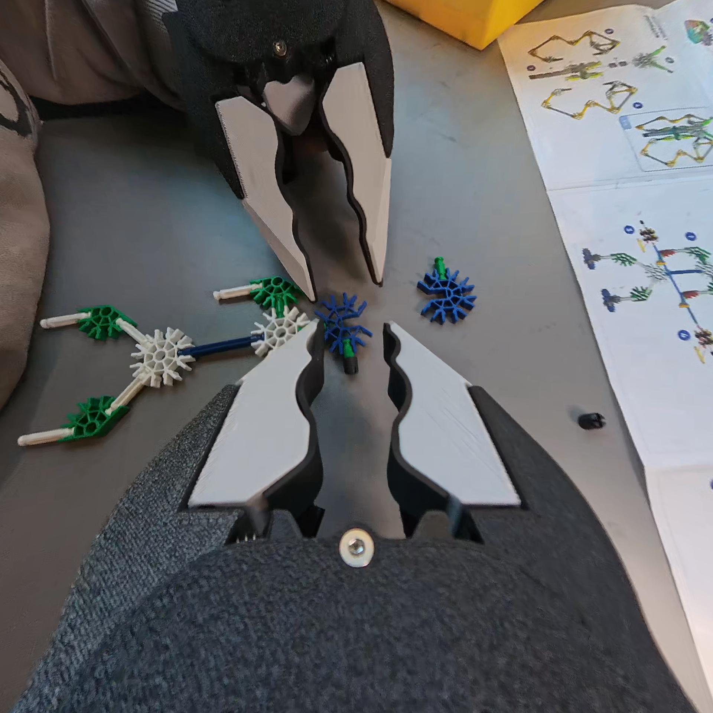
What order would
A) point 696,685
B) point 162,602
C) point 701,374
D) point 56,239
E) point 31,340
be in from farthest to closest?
point 56,239 → point 31,340 → point 701,374 → point 696,685 → point 162,602

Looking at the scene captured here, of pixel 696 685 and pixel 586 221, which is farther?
pixel 586 221

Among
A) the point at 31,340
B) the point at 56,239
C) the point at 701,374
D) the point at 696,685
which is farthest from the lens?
the point at 56,239

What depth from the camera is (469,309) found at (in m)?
0.191

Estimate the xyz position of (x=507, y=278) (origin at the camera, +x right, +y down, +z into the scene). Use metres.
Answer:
(0.099, -0.051, 0.197)

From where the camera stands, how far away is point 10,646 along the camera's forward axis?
14.7 centimetres

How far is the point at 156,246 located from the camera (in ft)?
0.708

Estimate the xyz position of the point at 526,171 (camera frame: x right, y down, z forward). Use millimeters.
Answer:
(126, -137, 221)

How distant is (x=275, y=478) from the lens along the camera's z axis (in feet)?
0.221

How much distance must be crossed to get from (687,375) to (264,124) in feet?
0.876

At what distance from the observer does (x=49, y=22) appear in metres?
0.207

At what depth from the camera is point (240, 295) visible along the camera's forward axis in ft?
0.659

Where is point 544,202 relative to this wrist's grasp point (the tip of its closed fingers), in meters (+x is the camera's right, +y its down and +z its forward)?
(0.134, -0.095, 0.060)

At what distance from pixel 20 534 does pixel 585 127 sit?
1.496 ft

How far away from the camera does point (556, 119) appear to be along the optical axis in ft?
0.769

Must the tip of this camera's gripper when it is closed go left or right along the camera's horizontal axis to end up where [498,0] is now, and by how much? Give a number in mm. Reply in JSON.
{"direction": "right", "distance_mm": 106}

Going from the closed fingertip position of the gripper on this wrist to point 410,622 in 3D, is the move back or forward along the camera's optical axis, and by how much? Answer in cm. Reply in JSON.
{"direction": "back", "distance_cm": 10.9}

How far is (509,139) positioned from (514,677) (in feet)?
0.987

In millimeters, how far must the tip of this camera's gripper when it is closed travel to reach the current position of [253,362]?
75

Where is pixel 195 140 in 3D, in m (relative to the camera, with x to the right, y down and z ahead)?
(-0.133, -0.177, 0.246)

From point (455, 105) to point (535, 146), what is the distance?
2.90 inches

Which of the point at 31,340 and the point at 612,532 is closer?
the point at 612,532

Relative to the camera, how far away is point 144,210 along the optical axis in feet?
0.741

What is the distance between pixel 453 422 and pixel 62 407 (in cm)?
23.0

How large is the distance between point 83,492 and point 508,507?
0.713 feet

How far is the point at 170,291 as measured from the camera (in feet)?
0.670

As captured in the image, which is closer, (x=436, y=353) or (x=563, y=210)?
(x=436, y=353)
